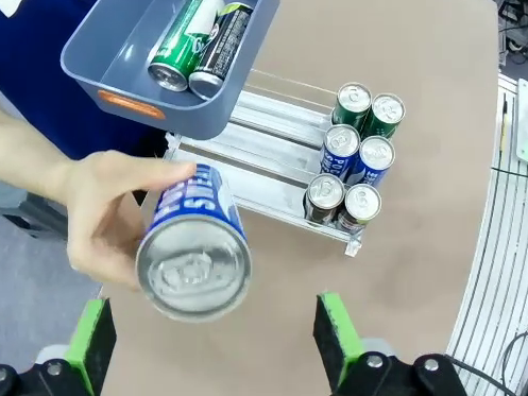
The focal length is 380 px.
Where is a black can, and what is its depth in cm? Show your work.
Location: (223, 37)
Edge pixels: (207, 43), (234, 57)
Size in the image = √((234 - 207)² + (57 - 43)²) = 30 px
True size ≈ 3.4 cm
Distance from the camera = focal length × true size / size in the image = 380 × 3.4 / 30 = 43.1 cm
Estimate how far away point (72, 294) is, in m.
1.562
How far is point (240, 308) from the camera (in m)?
0.601
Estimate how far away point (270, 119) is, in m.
0.695
